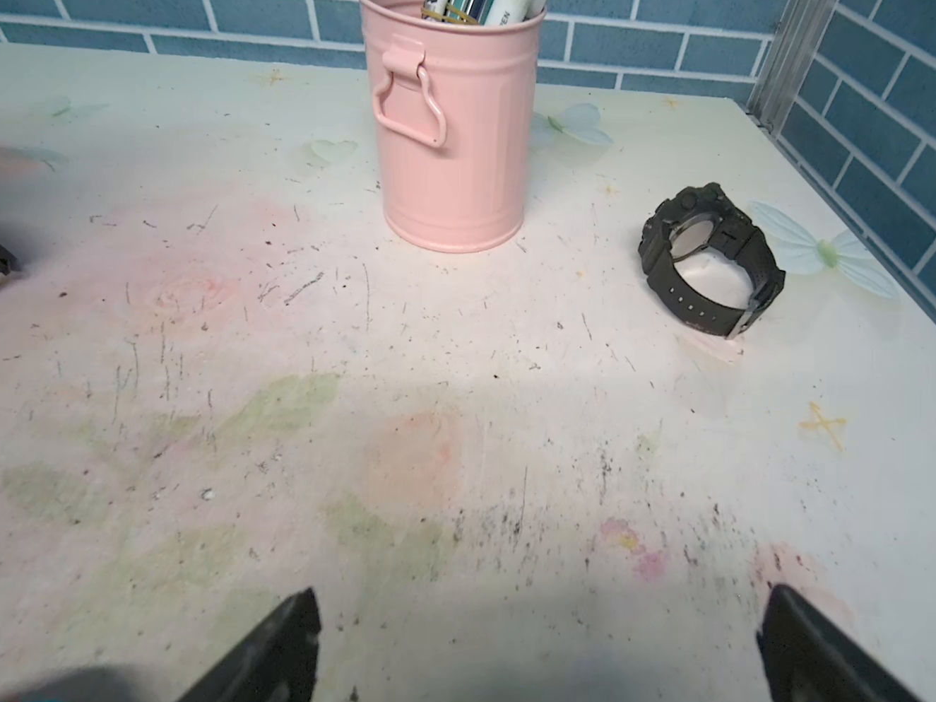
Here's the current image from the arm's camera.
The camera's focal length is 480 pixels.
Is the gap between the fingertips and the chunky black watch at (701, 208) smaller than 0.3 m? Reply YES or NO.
YES
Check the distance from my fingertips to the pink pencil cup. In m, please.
0.218 m
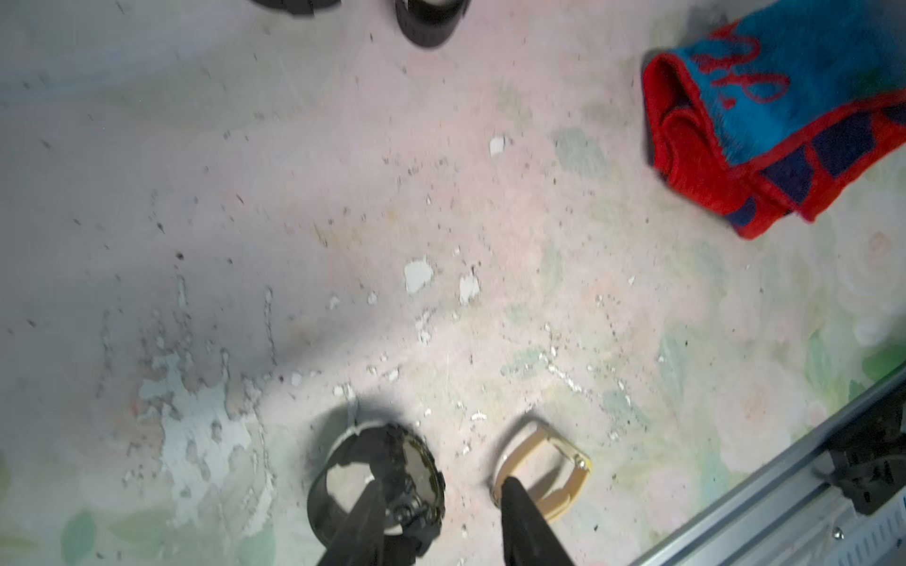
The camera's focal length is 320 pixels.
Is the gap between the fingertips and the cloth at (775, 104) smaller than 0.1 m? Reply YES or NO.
NO
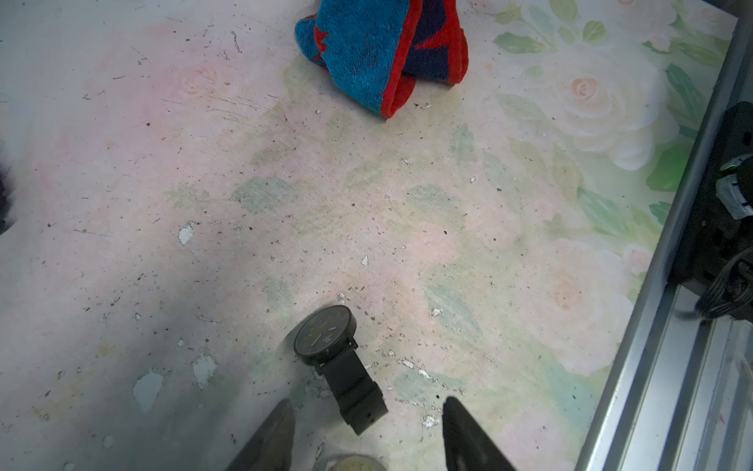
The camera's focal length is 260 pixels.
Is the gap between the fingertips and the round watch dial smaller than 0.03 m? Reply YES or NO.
NO
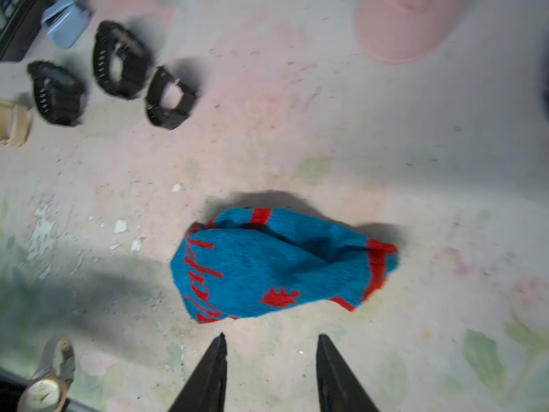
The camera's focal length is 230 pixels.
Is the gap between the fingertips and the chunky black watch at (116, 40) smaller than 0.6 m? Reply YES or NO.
YES
